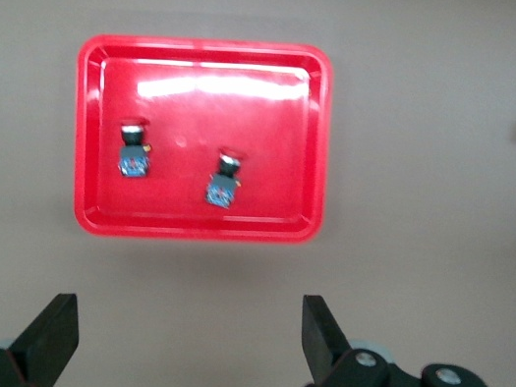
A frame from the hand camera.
Prompt: Distance of the red tray at (x=92, y=214) from the lens? Answer in cm.
Response: 51.6cm.

Prompt: Could you tell me how far to the left or right the red tray at (x=92, y=214) is from the fingers? Answer in cm.
Response: Left: 15.7cm.

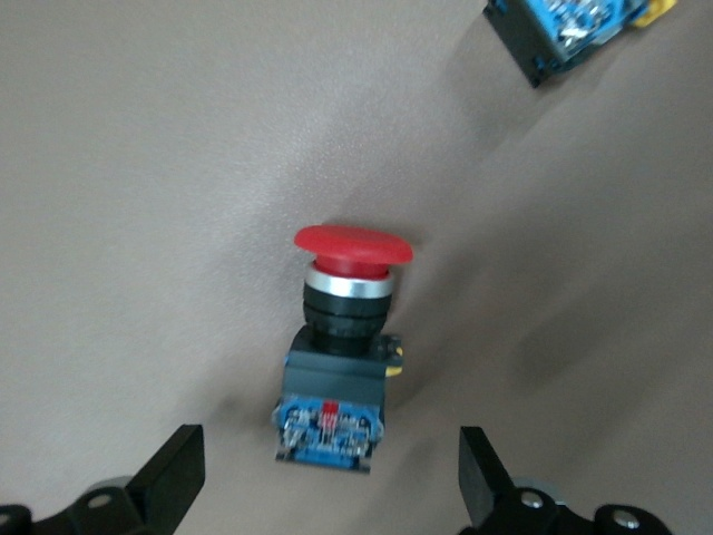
Prompt: Distance of the button at (x=340, y=336) from the lens? Answer in cm.
Response: 13.8cm.

Prompt: Could you tell me how far to the left or right the button at (x=340, y=336) is from the fingers? Answer in cm.
Response: Right: 0.4cm.

